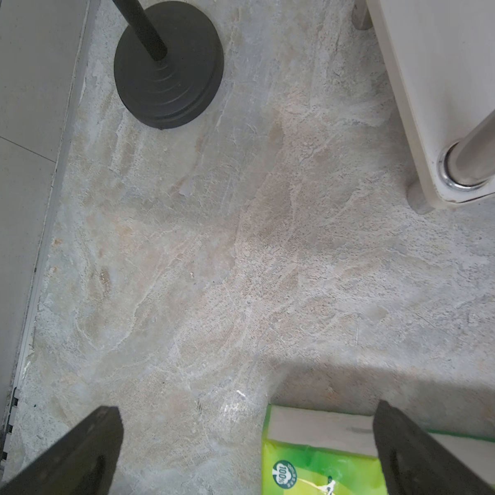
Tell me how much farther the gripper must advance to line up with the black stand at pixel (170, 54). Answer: 0.248 m
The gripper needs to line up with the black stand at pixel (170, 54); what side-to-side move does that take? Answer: left by 0.074 m
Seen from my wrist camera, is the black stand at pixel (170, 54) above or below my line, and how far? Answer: up by 0.130 m
